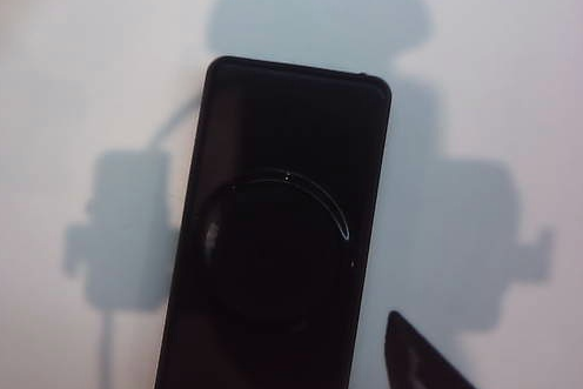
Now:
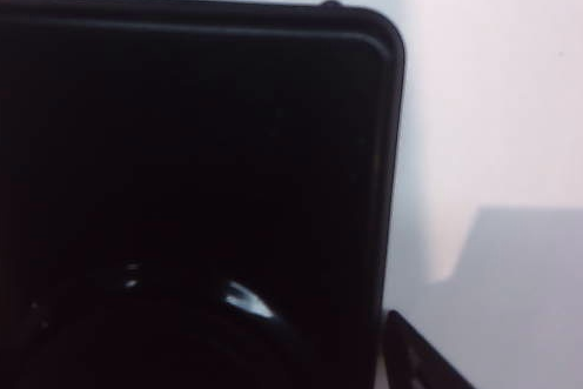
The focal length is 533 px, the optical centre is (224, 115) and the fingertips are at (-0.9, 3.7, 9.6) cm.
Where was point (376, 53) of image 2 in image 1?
[379, 95]
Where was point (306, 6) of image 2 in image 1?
[352, 73]
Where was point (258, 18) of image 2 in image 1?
[332, 71]
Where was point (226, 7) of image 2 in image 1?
[320, 66]
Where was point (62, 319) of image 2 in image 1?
[237, 187]
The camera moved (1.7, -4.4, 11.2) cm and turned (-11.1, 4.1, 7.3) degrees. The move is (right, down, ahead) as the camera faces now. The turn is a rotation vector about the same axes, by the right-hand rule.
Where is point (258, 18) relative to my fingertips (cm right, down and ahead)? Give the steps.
In image 1: (332, 71)
Lens distortion: small
With the camera's turn undone = (332, 71) rotated by (11.1, -4.1, -7.3) degrees = (283, -46)
Shift in y = -46 - 18 = -64 px
Pixels from centre = -46 - 115 = -161 px
Depth = (focal length * move down - pixels from centre * move ahead) / shift = (533 * (-4.4) - (-161) * 11.2) / (-64) = (-2345.2 - (-1803.2)) / (-64) = -542 / (-64) = 8.5 cm
Right of the camera = (x - centre x) * depth / focal length = (258 - 224) * 8.5 / 533 = 0.5 cm
Down from the camera = (y - centre y) * depth / focal length = (18 - 115) * 8.5 / 533 = -1.5 cm
From the fingertips = (right, down, depth) - fingertips = (0.5, -1.5, 8.5) - (-0.9, 3.7, 9.6) = (1.4, -5.2, -1.1) cm
Between the fingers? no
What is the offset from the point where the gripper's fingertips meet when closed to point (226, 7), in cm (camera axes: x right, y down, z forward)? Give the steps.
In image 1: (320, 66)
Lens distortion: small
With the camera's turn undone = (320, 66) rotated by (11.1, -4.1, -7.3) degrees = (270, -50)
Shift in y = -50 - 7 = -57 px
Pixels from centre = -50 - 115 = -165 px
Depth = (focal length * move down - pixels from centre * move ahead) / shift = (533 * (-4.4) - (-165) * 11.2) / (-57) = (-2345.2 - (-1848)) / (-57) = -497.2 / (-57) = 8.7 cm
Right of the camera = (x - centre x) * depth / focal length = (226 - 224) * 8.7 / 533 = 0.0 cm
Down from the camera = (y - centre y) * depth / focal length = (7 - 115) * 8.7 / 533 = -1.8 cm
From the fingertips = (right, down, depth) - fingertips = (0.0, -1.8, 8.7) - (-0.9, 3.7, 9.6) = (0.9, -5.5, -0.9) cm
Between the fingers? no
